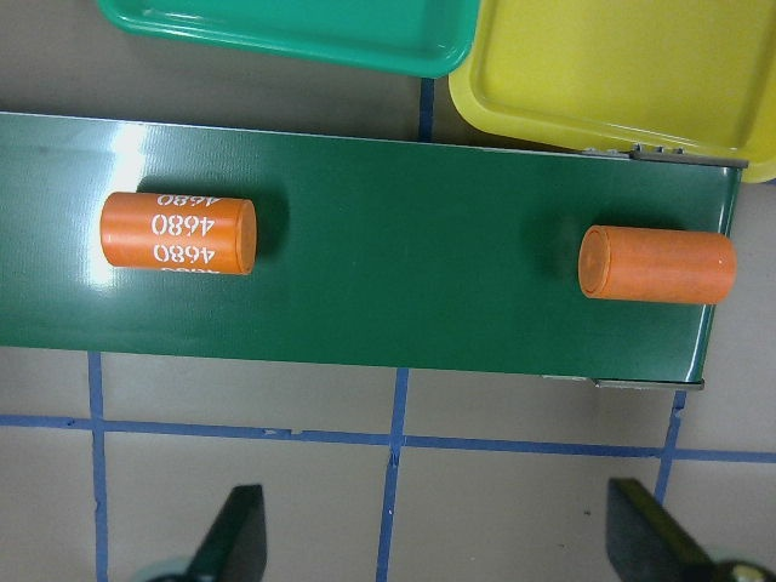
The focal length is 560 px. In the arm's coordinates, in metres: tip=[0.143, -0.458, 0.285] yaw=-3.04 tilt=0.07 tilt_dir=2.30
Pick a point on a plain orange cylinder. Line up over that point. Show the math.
Plain orange cylinder: pixel (628, 263)
Going straight down, the gripper lands at: (395, 323)
Gap right in the picture ≈ 0.140 m
Gap up in the picture ≈ 0.040 m
Picture right, in the arm's axes = (cos(yaw), sin(yaw)) = (cos(-3.04), sin(-3.04)) = (-0.995, -0.101)
Picture up, in the arm's axes = (-sin(yaw), cos(yaw)) = (0.101, -0.995)
Move = gap right · picture right + gap up · picture up = 0.140 · (-0.995, -0.101) + 0.040 · (0.101, -0.995) = (-0.135, -0.054) m
New position = tip + move = (0.143, -0.458) + (-0.135, -0.054) = (0.008, -0.512) m
Length of the move = √((-0.135)² + (-0.054)²) = 0.145 m
Lined up already (within 0.02 m)? 0.145 ≥ 0.02, so no
